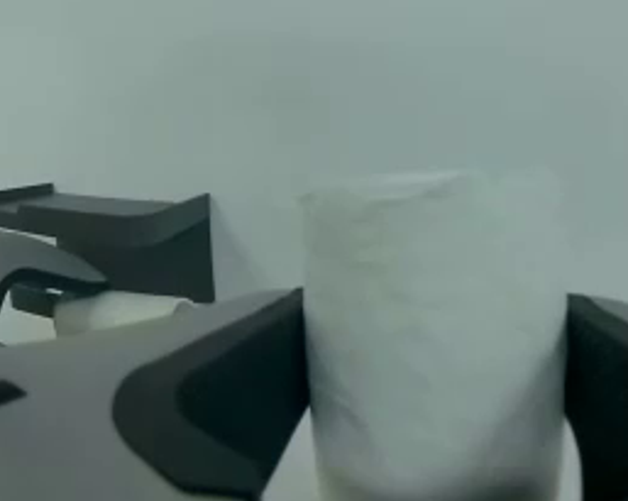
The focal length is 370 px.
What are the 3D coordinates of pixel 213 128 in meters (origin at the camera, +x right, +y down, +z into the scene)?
(-0.087, -0.097, 0.307)

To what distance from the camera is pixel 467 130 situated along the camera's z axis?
0.28 metres

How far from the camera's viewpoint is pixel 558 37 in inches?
9.22

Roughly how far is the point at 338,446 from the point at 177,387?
0.172 feet

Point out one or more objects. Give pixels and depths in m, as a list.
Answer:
- new roll (433, 367): 0.080 m
- holder (103, 228): 0.252 m

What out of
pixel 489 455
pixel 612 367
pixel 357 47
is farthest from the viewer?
pixel 357 47

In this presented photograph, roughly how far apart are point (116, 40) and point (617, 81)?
47.1 centimetres

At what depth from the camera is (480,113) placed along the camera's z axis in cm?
26.9

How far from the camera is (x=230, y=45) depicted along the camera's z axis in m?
0.28

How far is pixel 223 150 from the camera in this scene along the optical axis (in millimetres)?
312

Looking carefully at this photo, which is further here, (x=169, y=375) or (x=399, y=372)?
(x=399, y=372)

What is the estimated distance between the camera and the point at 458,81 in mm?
262

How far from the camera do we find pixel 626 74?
0.23m

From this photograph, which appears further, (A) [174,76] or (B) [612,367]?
(A) [174,76]

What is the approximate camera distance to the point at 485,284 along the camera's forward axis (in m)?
0.07

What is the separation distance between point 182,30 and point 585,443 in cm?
35.7

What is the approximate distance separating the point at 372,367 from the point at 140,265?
29.1cm

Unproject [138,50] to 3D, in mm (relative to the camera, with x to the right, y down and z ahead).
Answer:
(-164, -159, 295)
